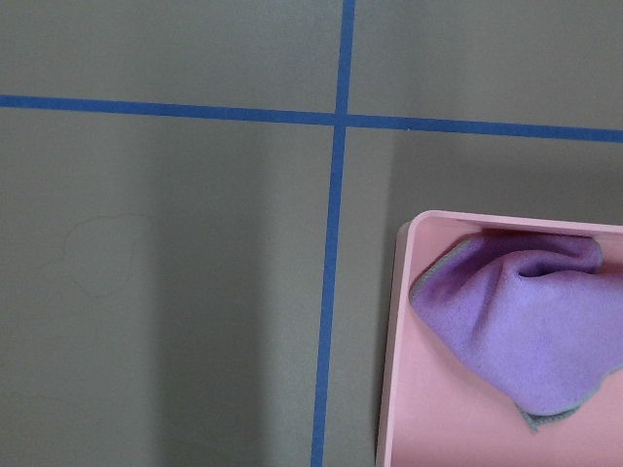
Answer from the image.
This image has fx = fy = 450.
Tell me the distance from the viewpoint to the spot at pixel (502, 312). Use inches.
12in
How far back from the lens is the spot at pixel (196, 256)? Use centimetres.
38cm
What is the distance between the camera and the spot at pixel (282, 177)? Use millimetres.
376mm
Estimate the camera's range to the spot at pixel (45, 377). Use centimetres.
39cm
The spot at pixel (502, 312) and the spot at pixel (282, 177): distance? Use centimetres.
20cm
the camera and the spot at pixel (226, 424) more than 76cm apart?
no
